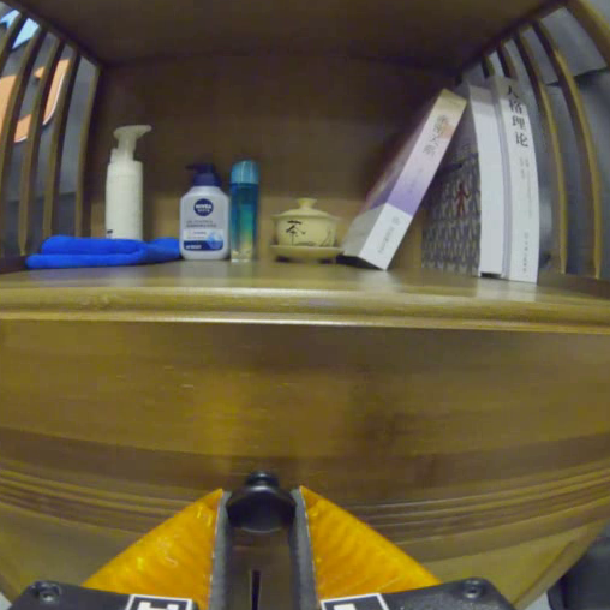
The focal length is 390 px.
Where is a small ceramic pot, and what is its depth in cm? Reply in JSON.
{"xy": [301, 225], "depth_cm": 39.8}
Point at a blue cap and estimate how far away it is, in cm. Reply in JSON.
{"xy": [243, 174], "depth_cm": 41.8}
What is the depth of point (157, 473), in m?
0.162
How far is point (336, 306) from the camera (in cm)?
15.2
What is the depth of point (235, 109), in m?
0.431
